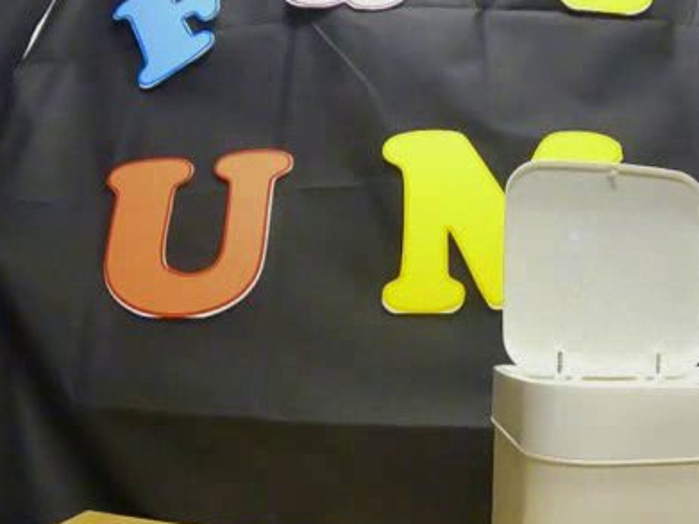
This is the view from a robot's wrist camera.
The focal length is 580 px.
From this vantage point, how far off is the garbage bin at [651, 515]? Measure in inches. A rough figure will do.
9 in

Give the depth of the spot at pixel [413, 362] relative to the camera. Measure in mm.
712 mm

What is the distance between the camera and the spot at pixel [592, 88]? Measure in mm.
795 mm

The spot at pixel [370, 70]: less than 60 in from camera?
yep

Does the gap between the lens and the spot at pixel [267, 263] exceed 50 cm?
yep

